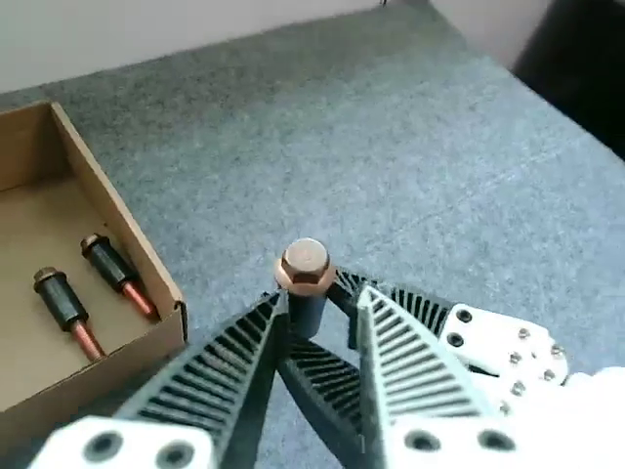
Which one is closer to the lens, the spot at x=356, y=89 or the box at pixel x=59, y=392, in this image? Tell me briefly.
The box at pixel x=59, y=392 is closer to the camera.
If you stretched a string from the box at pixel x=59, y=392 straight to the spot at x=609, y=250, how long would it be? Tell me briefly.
I'd say 18.8 in.
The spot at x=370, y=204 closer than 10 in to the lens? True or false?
false
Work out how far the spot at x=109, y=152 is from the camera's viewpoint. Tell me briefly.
Its depth is about 14.7 in.
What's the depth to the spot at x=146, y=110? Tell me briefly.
About 16.0 in.
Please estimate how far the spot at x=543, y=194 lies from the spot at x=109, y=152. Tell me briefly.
Somewhere around 16.7 in.
